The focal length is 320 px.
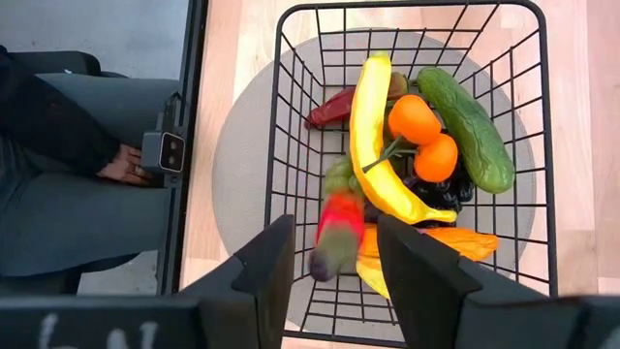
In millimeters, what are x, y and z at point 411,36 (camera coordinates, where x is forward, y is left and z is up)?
(395, -130, 175)

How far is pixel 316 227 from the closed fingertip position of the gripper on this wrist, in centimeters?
27.4

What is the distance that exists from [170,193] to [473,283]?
1.317 feet

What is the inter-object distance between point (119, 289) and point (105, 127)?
80.2 cm

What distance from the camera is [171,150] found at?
1.247 ft

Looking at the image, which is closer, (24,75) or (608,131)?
(608,131)

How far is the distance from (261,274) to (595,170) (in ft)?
1.455

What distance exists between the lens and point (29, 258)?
0.526m

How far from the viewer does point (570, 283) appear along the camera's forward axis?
1.119 ft

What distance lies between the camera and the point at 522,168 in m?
0.360

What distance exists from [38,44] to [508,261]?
6.301ft

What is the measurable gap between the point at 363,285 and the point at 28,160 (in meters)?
0.615

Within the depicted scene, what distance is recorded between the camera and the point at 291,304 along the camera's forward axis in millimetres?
378

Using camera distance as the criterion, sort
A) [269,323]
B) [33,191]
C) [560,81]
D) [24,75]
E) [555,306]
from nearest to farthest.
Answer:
[555,306], [269,323], [560,81], [24,75], [33,191]

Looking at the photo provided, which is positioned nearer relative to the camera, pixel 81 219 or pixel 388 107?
pixel 388 107

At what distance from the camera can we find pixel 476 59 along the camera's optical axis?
38.3 cm

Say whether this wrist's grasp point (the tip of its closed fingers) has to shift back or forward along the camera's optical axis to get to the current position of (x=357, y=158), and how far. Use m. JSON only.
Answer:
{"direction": "forward", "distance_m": 0.184}

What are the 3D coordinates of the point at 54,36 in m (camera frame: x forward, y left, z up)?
(1.394, 1.157, 0.620)

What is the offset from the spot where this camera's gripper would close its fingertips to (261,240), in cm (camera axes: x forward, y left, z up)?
(-3.2, 2.3, 0.2)

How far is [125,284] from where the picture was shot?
112.2cm

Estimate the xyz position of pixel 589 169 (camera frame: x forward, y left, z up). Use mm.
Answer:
(352, -320, 5)

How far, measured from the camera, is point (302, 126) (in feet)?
1.301

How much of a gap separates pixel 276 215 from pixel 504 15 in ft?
1.242

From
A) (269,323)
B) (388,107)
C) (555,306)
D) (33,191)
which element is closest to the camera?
(555,306)

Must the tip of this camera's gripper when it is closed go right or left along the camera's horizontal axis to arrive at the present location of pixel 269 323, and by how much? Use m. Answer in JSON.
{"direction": "left", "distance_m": 0.019}

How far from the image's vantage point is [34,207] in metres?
0.535
